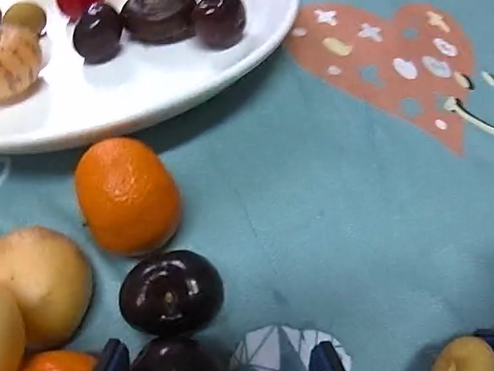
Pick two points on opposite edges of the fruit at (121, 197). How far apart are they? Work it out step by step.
True span ≈ 3.4 cm
Endpoints: (83, 216), (170, 175)
Apparent span = sqrt((170 - 83)^2 + (216 - 175)^2) = 96 px
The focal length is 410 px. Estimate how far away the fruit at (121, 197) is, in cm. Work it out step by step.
Distance = focal length * true span / apparent span = 410 * 3.4 / 96 = 14.5 cm
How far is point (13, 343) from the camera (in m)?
0.10
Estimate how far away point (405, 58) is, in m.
0.22
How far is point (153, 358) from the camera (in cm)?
12.8
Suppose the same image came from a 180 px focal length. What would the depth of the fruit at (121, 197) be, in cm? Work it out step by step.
Distance = focal length * true span / apparent span = 180 * 3.4 / 96 = 6.4 cm
